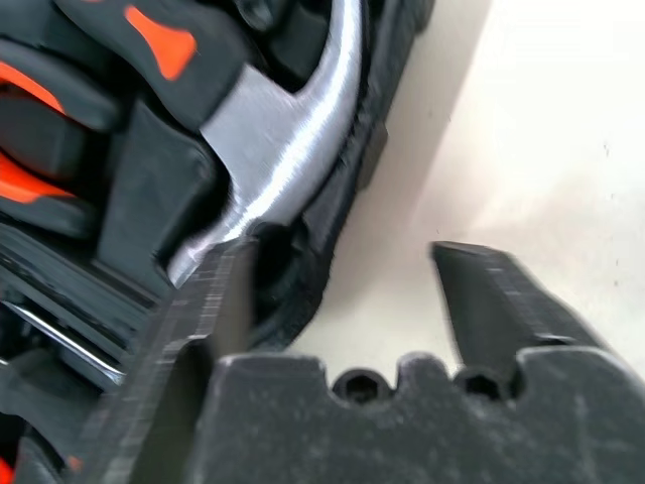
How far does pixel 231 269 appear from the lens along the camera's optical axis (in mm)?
90

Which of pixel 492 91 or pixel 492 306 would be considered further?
pixel 492 91

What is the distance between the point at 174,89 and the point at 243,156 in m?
0.028

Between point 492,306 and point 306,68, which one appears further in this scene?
point 306,68

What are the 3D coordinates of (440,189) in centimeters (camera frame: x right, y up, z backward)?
(3.5, 1.4, -11.4)

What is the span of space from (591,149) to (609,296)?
0.127ft

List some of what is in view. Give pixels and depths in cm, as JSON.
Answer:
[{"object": "hammer", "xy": [293, 171], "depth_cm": 10.2}]

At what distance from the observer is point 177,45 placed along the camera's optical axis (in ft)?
0.351

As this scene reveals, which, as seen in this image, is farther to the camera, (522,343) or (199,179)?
(199,179)

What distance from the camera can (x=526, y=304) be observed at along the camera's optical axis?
0.231 ft

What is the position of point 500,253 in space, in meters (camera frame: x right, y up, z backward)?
(0.044, -0.004, -0.096)

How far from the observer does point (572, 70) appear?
4.04 inches

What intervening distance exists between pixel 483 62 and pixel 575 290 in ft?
0.220

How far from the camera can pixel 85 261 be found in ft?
0.437

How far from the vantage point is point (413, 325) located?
11.7 centimetres

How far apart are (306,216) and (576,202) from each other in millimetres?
71

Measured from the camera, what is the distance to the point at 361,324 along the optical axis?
122mm

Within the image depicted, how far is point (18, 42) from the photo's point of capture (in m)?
0.123
